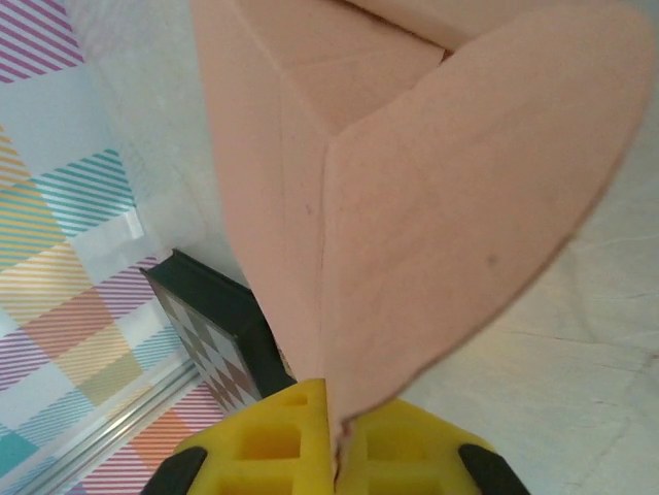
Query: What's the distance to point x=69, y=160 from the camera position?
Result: roughly 39.5cm
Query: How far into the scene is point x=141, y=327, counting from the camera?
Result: roughly 63.0cm
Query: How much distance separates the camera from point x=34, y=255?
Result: roughly 42.7cm
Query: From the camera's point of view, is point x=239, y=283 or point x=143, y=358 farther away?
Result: point x=143, y=358
